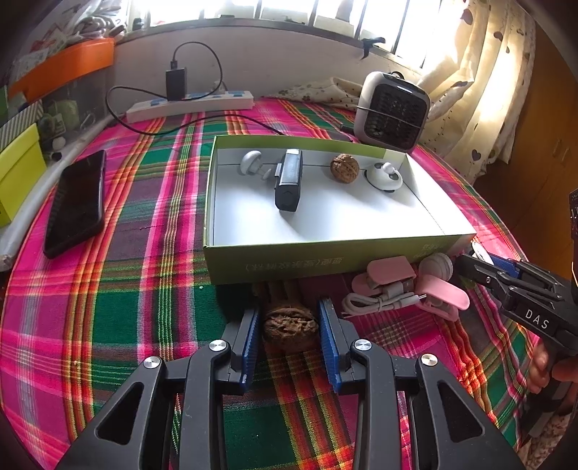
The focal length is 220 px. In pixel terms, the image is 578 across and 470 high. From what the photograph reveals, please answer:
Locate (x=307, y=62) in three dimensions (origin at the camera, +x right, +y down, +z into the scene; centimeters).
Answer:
(5.0, -47.7, 43.0)

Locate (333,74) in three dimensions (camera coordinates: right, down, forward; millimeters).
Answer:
(124, -469, 466)

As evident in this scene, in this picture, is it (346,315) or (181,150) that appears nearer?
(346,315)

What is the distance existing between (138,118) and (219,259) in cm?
39.6

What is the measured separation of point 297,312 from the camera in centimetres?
10.7

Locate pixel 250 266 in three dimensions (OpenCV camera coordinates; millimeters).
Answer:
(-21, 11, 122)

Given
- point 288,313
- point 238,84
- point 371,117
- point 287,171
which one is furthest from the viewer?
point 238,84

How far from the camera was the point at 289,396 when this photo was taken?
3.82 inches

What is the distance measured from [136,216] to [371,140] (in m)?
0.34

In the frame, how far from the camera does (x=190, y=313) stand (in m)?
0.12

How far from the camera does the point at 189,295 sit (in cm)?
12.5

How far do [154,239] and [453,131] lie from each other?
915 mm

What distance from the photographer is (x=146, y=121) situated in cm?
30.1

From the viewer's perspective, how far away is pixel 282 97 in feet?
1.47

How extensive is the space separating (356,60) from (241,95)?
371mm

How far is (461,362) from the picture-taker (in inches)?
4.50

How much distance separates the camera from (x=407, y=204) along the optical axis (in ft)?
0.75

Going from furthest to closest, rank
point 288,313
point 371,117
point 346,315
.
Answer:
point 371,117 → point 346,315 → point 288,313

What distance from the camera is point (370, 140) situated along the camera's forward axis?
0.32m

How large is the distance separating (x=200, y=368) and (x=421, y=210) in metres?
0.26

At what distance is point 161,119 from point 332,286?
1.314ft

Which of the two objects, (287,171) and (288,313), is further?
(287,171)
